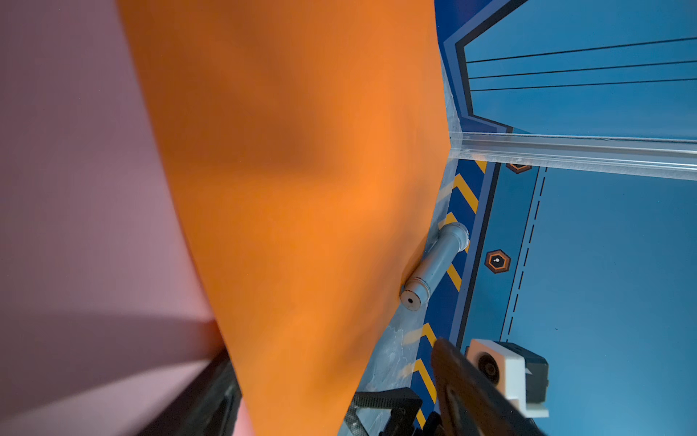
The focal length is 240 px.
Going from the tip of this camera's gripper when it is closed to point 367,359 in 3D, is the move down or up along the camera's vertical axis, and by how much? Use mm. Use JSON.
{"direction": "down", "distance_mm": 82}

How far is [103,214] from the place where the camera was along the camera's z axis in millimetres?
56

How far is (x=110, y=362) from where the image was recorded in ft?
0.204

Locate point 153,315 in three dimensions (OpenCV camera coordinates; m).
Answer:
(-0.053, 0.027, 0.069)

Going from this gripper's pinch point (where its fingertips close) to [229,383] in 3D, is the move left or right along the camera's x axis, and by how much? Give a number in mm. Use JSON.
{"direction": "left", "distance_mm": 36}

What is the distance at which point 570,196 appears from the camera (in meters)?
0.457

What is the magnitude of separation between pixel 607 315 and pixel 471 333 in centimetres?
22.2

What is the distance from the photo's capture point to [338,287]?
14.5cm

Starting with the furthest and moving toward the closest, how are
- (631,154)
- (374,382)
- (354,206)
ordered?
(631,154) → (374,382) → (354,206)

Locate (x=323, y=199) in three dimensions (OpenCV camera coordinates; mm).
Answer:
(-9, -7, 116)

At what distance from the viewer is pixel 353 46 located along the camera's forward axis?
11.2cm

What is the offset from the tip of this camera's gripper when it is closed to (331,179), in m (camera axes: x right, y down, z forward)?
(-0.005, -0.066, 0.024)

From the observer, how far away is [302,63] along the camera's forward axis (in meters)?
0.090

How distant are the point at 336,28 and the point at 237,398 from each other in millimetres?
137

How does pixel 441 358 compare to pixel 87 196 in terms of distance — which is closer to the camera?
pixel 87 196

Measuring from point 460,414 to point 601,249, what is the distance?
1.796ft

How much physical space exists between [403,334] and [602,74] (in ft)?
1.235

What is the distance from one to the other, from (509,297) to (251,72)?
1.951 feet

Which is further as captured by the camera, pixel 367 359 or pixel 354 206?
pixel 367 359

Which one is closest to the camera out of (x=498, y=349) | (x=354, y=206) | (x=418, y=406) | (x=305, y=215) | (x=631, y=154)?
(x=305, y=215)

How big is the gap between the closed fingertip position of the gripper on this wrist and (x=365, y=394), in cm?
14.7

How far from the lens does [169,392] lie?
0.077 m

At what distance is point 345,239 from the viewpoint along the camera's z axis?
5.51 inches

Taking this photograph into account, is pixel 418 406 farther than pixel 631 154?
No

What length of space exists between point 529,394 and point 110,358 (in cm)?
24.1

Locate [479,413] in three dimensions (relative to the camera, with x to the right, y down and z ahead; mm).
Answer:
(40, 54, 70)

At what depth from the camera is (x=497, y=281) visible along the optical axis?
1.669 feet
